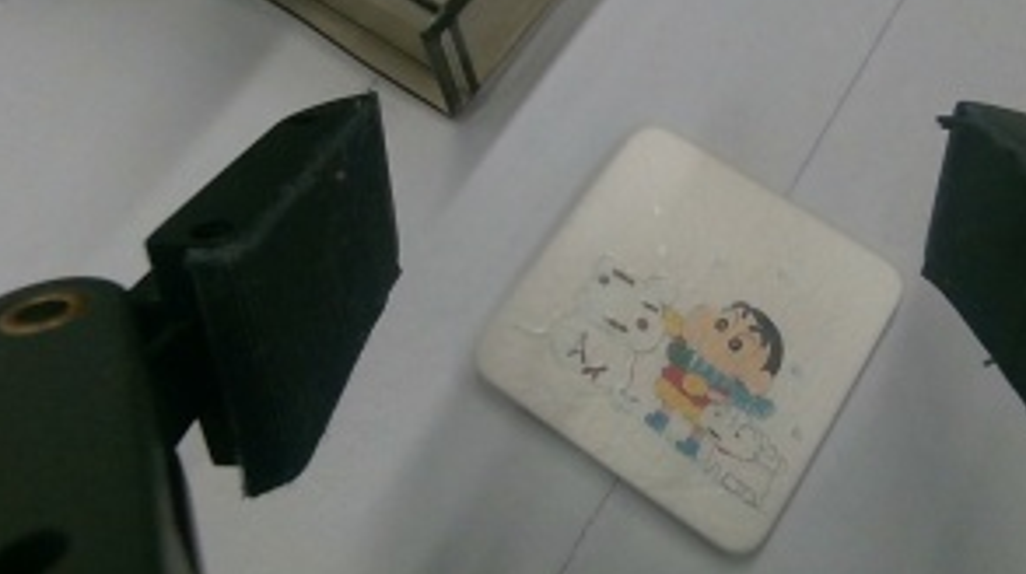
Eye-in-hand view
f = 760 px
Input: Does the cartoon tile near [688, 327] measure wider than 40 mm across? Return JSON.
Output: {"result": true}
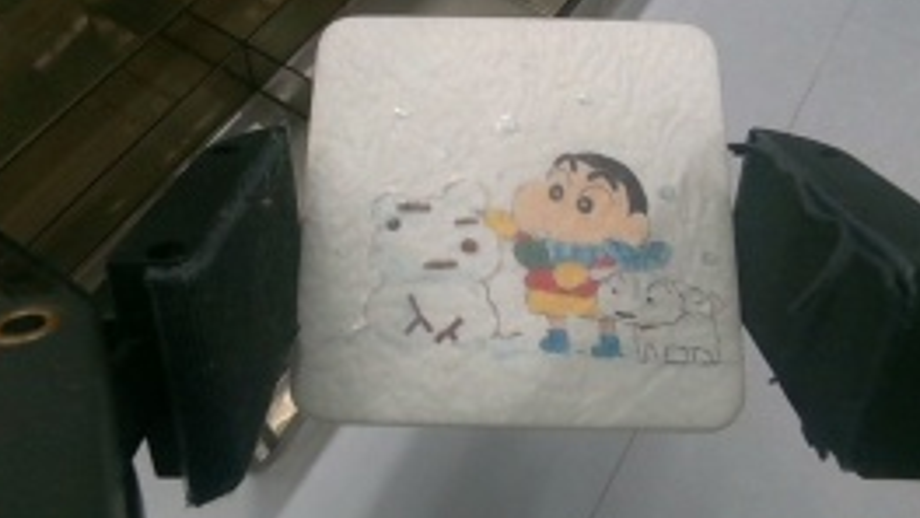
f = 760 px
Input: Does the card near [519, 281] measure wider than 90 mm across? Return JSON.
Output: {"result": false}
